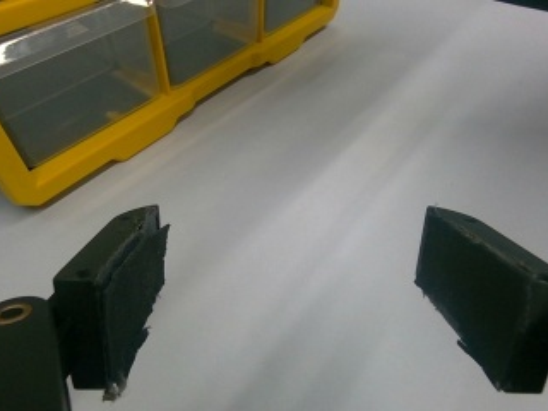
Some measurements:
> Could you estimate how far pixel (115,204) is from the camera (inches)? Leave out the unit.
9.9
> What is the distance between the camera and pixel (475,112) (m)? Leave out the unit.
0.343
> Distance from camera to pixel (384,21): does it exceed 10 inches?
yes
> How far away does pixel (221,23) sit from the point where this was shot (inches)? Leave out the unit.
12.2
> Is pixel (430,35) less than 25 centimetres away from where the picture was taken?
no
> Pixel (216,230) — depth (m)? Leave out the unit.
0.243
